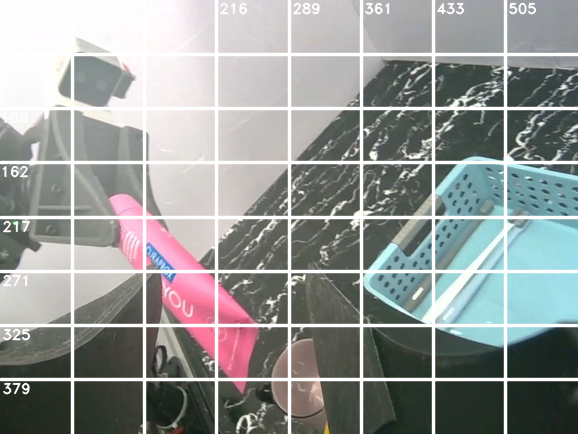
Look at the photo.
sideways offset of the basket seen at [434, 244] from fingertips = 254 mm right
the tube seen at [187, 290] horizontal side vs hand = Left
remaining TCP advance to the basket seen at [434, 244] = 205 mm
